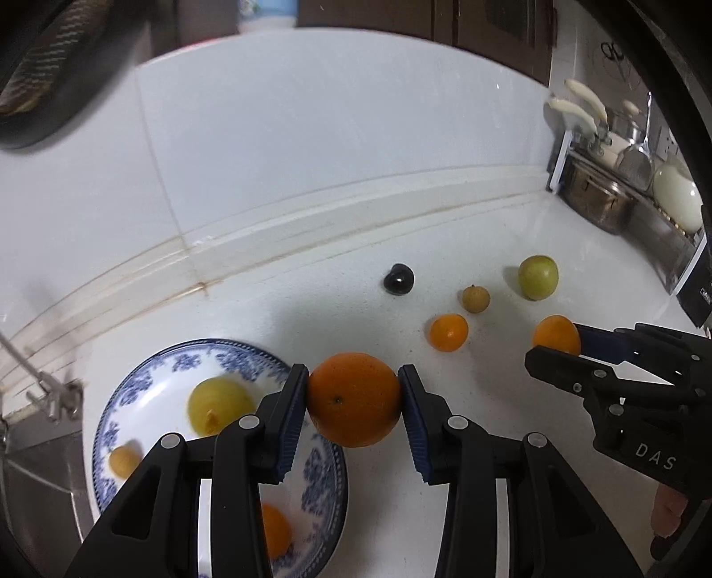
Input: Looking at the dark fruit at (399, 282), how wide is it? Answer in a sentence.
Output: The span of the dark fruit at (399, 282) from edge to edge is 2.7 cm.
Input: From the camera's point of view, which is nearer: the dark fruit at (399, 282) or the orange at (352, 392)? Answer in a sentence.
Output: Of the dark fruit at (399, 282) and the orange at (352, 392), nearest the camera position is the orange.
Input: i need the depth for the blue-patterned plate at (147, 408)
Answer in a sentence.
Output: Looking through the camera, the blue-patterned plate at (147, 408) is about 16.8 cm away.
